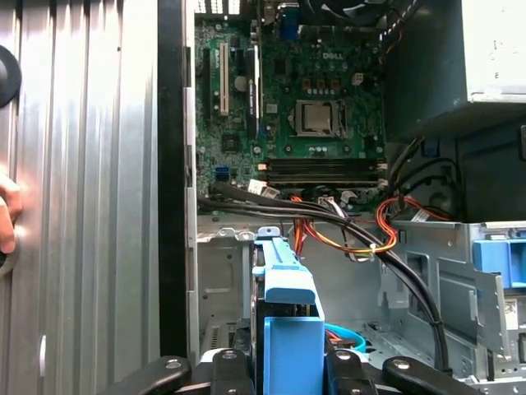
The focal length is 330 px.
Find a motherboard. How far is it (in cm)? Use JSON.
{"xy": [289, 117], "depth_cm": 40.1}
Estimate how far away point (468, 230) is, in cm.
27.0
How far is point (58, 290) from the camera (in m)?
0.385
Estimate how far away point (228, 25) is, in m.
0.403
